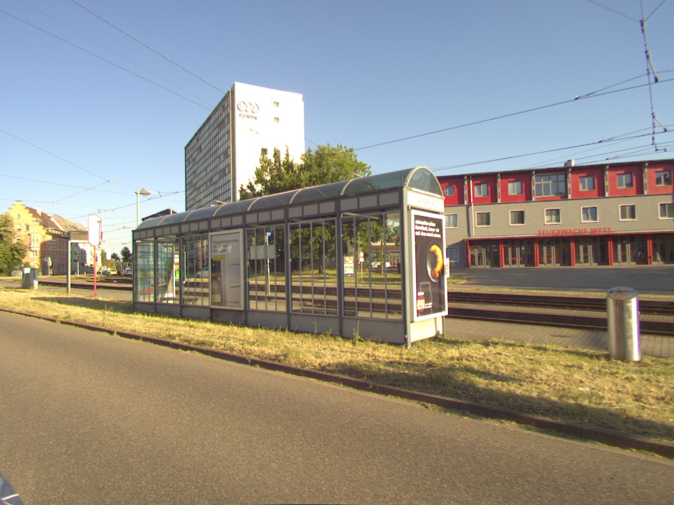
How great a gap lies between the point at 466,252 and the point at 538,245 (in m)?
8.50

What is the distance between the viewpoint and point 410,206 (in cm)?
732

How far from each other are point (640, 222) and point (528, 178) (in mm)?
13095

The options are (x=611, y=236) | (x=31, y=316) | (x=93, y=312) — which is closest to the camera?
(x=31, y=316)

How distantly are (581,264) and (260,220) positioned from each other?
2124 inches

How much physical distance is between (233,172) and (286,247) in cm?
6679

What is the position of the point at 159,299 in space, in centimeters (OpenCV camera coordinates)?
(-530, 136, 1219)

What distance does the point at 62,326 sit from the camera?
9.17m

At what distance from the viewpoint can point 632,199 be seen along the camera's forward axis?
5203 centimetres

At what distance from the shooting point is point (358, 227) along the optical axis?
7816 mm

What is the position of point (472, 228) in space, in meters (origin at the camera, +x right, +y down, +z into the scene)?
(17.28, -2.98, 55.35)

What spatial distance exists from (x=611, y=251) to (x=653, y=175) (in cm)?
975

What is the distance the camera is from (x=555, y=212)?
53.7 m

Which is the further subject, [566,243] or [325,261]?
[566,243]

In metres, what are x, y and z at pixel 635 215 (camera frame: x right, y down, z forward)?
(35.08, -4.22, 52.04)

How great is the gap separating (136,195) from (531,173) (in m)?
50.2

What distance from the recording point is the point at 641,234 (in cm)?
5208

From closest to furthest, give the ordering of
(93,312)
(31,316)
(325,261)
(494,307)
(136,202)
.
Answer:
(325,261) → (31,316) → (93,312) → (494,307) → (136,202)

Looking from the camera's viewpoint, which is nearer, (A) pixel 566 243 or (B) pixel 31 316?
(B) pixel 31 316

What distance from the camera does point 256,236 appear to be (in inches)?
369

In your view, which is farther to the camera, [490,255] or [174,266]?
[490,255]

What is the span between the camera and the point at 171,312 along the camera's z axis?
1151 centimetres

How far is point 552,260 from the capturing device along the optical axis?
53.8 metres
